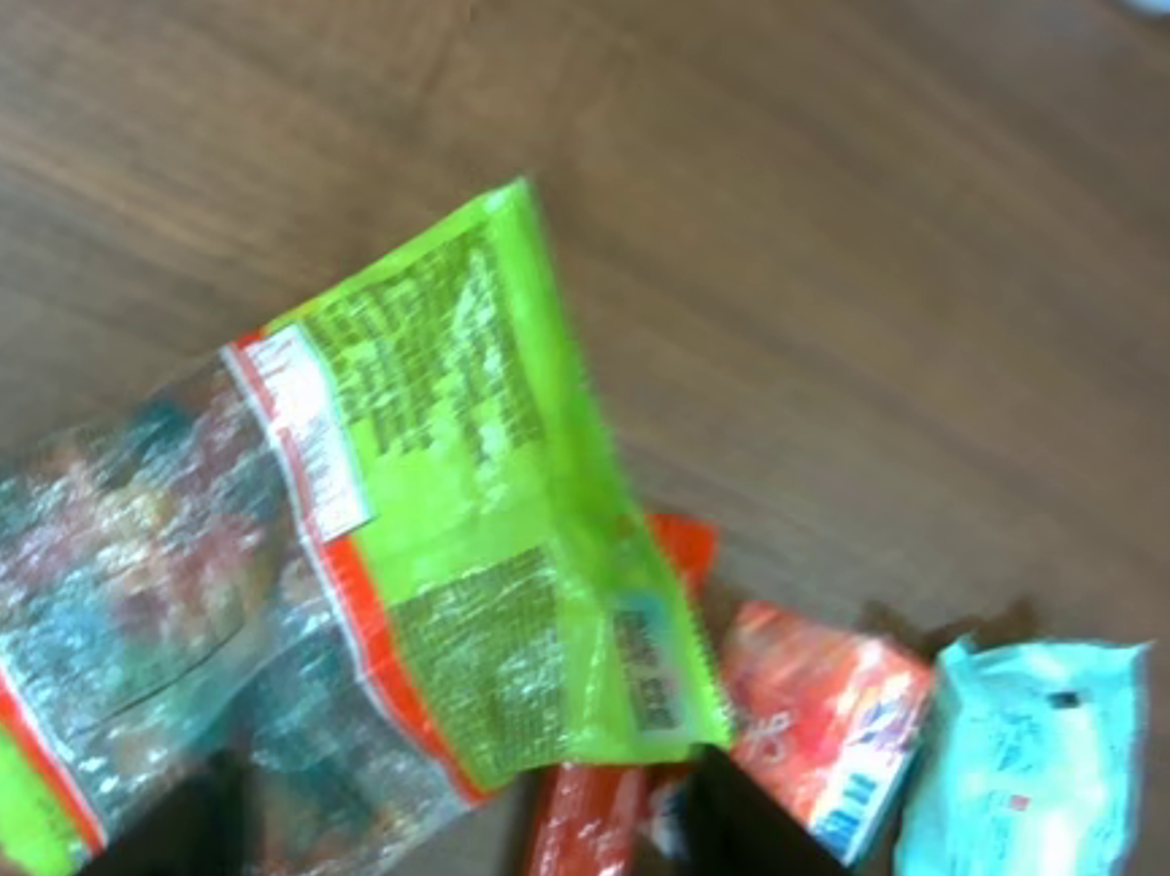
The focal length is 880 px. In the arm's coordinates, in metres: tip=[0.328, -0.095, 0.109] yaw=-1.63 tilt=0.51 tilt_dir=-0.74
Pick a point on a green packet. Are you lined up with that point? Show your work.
Green packet: pixel (322, 563)
Where the gripper would land: (312, 608)
Error right in the image ≈ 0.002 m
Error up in the image ≈ 0.009 m
Image right, in the arm's axes = (cos(yaw), sin(yaw)) = (cos(-1.63), sin(-1.63)) = (-0.059, -0.998)
Image up, in the arm's axes = (-sin(yaw), cos(yaw)) = (0.998, -0.059)
Move = error right × image right + error up × image up = 0.002 × (-0.059, -0.998) + 0.009 × (0.998, -0.059) = (0.009, -0.003) m
Goal = tip + move = (0.328, -0.095) + (0.009, -0.003) = (0.337, -0.098) m
Length of the move = √(0.009² + (-0.003)²) = 0.009 m
Lined up (within 0.02 m)? 0.009 < 0.02, so yes
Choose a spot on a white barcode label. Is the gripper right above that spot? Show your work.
White barcode label: pixel (287, 360)
Where the gripper would land: (312, 608)
Error right in the image ≈ -0.006 m
Error up in the image ≈ 0.052 m
Image right, in the arm's axes = (cos(yaw), sin(yaw)) = (cos(-1.63), sin(-1.63)) = (-0.059, -0.998)
Image up, in the arm's axes = (-sin(yaw), cos(yaw)) = (0.998, -0.059)
Move = error right × image right + error up × image up = -0.006 × (-0.059, -0.998) + 0.052 × (0.998, -0.059) = (0.052, 0.003) m
Goal = tip + move = (0.328, -0.095) + (0.052, 0.003) = (0.380, -0.092) m
Length of the move = √(0.052² + 0.003²) = 0.052 m
Lined up (within 0.02 m)? 0.052 ≥ 0.02, so no
